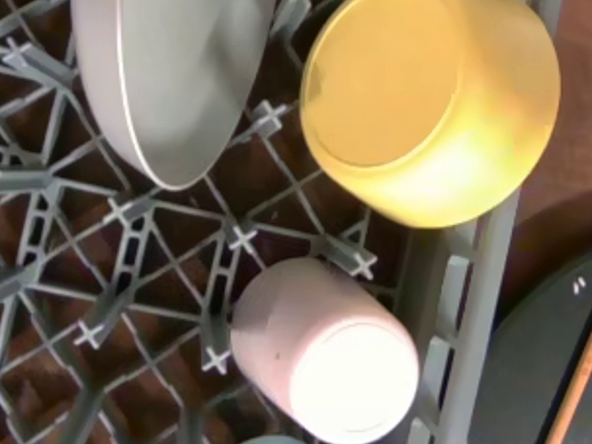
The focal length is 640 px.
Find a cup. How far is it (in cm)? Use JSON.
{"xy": [323, 349], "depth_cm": 25.5}
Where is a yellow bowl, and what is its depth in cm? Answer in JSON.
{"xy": [432, 75], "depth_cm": 25.1}
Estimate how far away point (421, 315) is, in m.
0.321
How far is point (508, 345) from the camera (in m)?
0.375
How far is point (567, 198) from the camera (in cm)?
38.6
